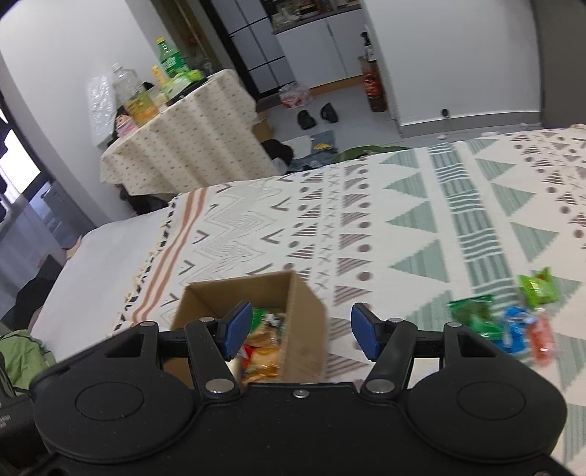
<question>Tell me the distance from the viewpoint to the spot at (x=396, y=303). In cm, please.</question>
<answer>Around 30.2cm.</answer>
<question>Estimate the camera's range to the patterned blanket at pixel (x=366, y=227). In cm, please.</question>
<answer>Its depth is about 40.4cm.</answer>
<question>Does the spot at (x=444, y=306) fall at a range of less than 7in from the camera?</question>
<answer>No.</answer>
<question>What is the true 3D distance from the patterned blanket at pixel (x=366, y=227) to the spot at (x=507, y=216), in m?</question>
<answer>I get 0.220m.</answer>
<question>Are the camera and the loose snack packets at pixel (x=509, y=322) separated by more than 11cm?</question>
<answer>Yes.</answer>
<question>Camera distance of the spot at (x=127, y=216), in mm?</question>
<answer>About 1433mm from the camera.</answer>
